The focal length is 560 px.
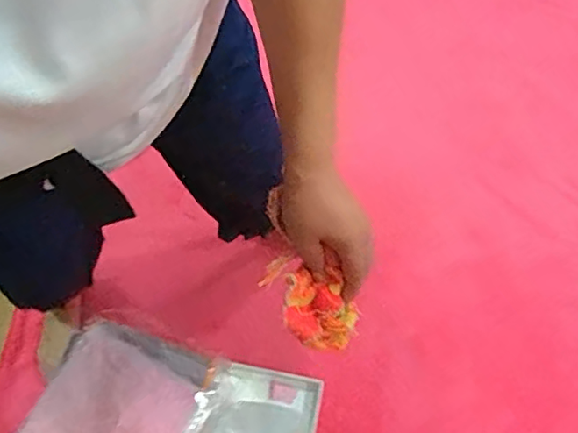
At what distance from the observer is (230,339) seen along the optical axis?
4.076 ft

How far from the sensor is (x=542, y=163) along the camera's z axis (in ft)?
4.559

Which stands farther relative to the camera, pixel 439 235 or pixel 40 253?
pixel 439 235

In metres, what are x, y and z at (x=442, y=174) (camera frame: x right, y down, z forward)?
(0.383, -0.106, 1.367)

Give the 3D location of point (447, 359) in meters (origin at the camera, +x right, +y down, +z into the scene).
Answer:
(0.341, 0.301, 1.212)

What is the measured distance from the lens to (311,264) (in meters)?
0.541

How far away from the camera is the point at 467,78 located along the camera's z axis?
151.0cm

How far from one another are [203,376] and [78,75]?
60.8cm

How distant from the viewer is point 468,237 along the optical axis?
1310mm

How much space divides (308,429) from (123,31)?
683 millimetres

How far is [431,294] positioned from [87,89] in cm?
111.4

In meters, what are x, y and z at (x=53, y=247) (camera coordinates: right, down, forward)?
(-0.399, 0.049, 1.001)

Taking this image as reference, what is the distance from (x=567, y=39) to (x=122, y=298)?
1.444 metres

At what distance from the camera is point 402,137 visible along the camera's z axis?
140.4cm

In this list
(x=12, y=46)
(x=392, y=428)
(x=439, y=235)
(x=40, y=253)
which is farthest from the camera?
(x=439, y=235)

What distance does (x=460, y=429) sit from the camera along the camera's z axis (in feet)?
3.764

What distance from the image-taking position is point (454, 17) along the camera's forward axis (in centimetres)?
158.9

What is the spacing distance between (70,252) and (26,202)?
0.369 ft

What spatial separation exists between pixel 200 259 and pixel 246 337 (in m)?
0.200

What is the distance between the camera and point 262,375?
0.878 meters

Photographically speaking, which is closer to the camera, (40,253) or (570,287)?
(40,253)

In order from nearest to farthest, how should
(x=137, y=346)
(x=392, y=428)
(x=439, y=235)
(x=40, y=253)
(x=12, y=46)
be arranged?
(x=12, y=46) < (x=137, y=346) < (x=40, y=253) < (x=392, y=428) < (x=439, y=235)
